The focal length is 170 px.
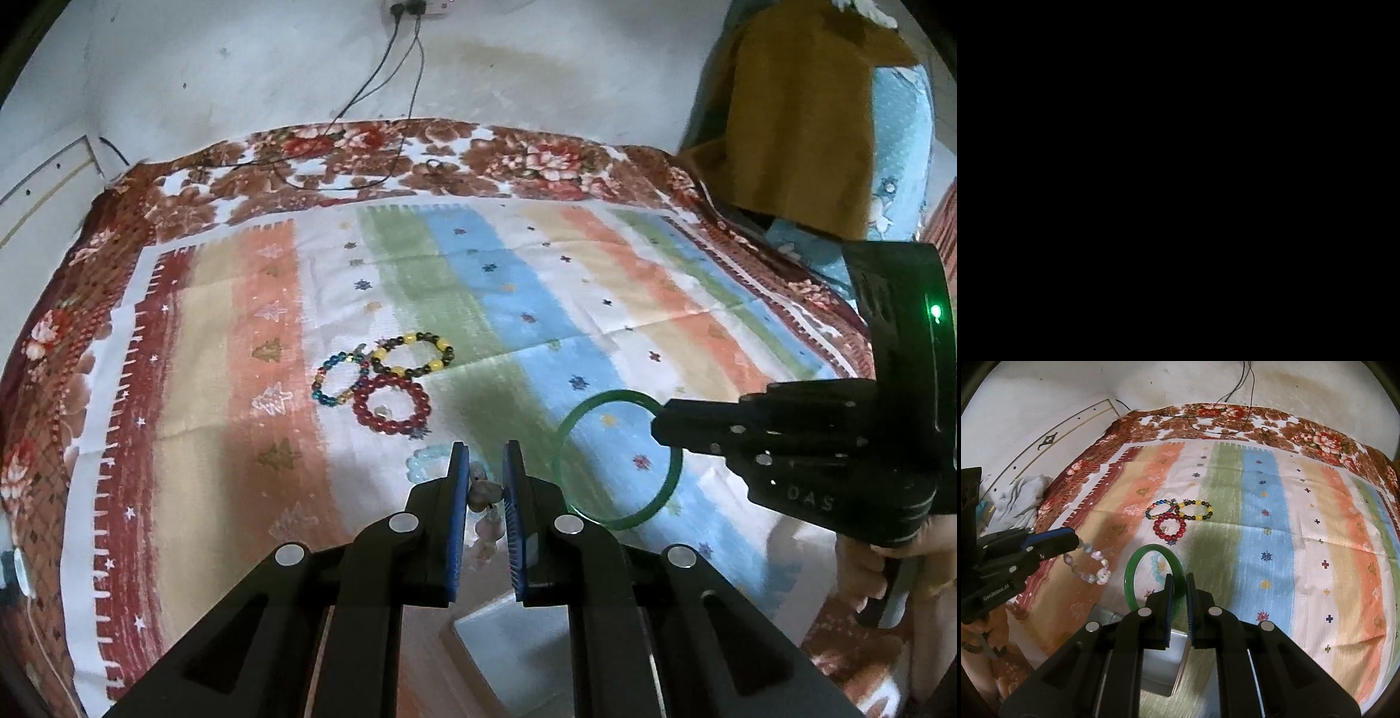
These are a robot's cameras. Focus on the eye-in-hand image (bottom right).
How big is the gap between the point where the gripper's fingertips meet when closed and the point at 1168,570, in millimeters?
179

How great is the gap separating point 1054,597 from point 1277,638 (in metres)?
0.407

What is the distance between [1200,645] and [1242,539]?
0.928 ft

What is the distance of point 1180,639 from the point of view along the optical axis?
0.216m

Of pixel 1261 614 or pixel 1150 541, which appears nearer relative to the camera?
pixel 1261 614

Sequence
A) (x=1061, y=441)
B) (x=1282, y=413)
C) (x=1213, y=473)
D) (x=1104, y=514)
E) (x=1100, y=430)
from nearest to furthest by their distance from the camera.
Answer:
(x=1104, y=514)
(x=1213, y=473)
(x=1282, y=413)
(x=1061, y=441)
(x=1100, y=430)

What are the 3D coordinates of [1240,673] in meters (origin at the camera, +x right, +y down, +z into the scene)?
(0.021, 0.046, 0.042)

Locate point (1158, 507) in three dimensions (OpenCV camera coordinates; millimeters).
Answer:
(-54, -76, 405)

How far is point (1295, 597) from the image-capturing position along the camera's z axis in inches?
9.13

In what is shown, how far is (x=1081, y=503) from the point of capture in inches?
18.69

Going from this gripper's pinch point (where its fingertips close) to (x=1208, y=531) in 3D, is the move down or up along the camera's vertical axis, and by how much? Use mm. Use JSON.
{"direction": "up", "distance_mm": 52}

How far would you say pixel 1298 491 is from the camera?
373mm

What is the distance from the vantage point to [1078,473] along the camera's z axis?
597 millimetres

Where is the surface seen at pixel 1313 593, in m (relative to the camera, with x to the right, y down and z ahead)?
(0.245, 0.100, 0.227)

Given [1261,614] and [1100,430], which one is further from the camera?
[1100,430]

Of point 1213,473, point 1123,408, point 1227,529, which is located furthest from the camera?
point 1123,408

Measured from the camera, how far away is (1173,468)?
49.9 centimetres

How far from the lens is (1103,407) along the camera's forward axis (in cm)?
80.4

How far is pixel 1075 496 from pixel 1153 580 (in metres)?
0.446

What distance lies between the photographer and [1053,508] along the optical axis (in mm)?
480

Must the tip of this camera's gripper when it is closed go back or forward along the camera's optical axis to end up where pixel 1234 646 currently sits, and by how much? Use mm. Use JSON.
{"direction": "back", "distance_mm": 74}

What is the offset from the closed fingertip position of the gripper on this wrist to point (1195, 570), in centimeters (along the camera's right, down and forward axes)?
(2.6, 1.9, 16.9)

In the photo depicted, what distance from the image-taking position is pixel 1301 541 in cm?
29.2

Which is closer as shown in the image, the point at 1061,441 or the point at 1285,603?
the point at 1285,603

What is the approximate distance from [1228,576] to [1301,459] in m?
0.564

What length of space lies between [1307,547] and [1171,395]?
110.7 cm

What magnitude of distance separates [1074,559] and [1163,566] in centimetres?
22.2
